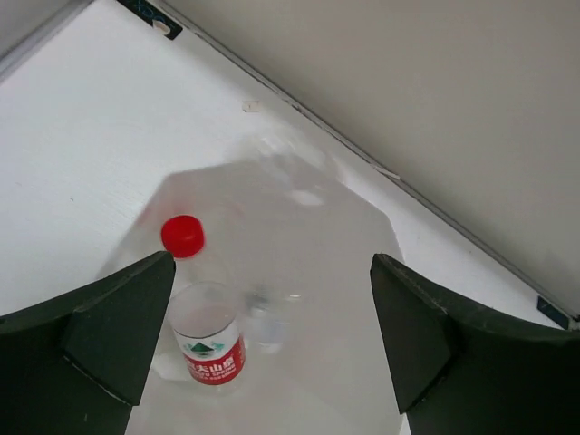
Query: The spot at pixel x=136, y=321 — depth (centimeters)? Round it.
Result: 11 centimeters
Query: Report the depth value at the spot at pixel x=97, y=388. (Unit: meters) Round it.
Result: 0.09 meters
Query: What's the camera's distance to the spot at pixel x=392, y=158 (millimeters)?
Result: 630 millimeters
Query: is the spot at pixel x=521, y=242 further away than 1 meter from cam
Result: no
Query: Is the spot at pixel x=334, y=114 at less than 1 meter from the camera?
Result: yes
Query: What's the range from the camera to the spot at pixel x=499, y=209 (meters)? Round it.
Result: 0.61 meters
